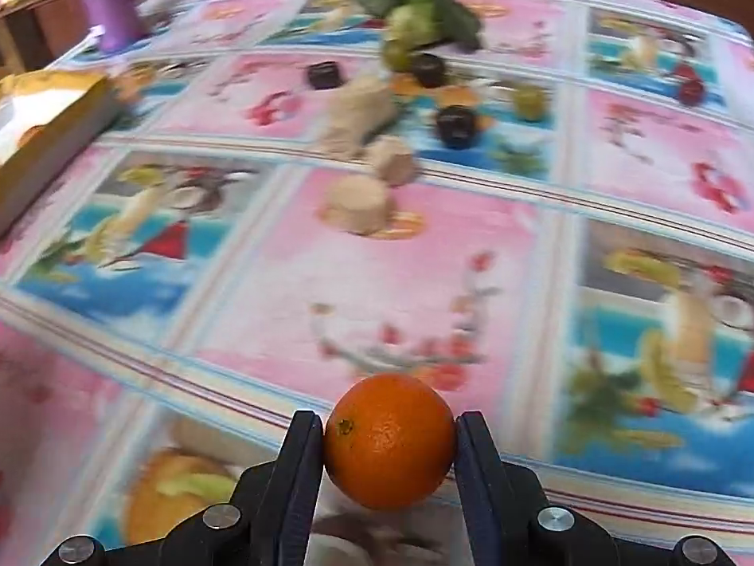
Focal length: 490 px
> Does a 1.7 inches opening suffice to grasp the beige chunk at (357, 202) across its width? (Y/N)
Y
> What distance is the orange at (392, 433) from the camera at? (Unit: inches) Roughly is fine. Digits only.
4
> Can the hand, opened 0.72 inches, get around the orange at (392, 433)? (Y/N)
N
